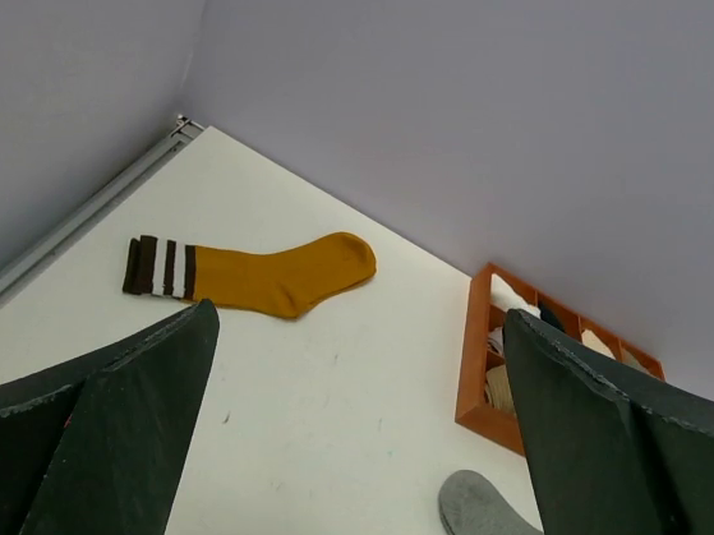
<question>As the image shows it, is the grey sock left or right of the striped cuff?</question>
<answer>right</answer>
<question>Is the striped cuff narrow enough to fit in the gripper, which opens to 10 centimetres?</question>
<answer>Yes.</answer>
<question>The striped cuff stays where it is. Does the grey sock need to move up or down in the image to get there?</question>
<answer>up</answer>
